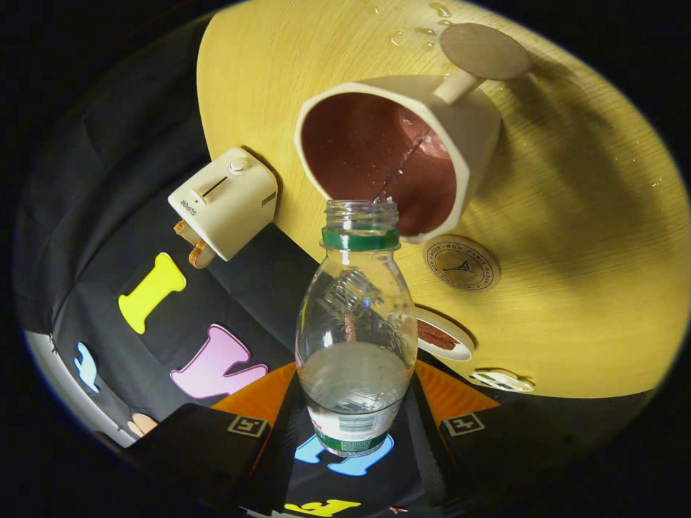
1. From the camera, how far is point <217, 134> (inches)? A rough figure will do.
15
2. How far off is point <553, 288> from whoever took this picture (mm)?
166
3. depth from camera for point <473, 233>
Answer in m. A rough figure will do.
0.20
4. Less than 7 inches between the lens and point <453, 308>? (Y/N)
N
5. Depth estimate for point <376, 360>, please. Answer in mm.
88
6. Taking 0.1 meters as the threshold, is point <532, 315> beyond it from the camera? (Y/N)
Y
